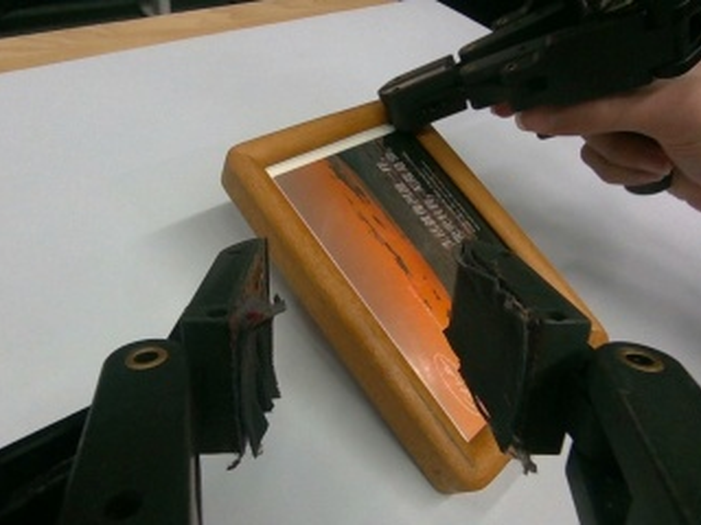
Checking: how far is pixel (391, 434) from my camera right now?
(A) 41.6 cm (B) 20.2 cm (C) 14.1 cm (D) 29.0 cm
B
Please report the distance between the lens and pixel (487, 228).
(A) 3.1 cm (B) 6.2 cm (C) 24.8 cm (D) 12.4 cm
C
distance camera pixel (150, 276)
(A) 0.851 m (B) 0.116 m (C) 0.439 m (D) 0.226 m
D
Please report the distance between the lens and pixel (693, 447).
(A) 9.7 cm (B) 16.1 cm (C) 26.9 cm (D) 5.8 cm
D
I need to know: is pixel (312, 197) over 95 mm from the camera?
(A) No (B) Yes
B
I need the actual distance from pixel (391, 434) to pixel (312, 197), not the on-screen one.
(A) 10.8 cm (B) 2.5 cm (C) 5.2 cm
A
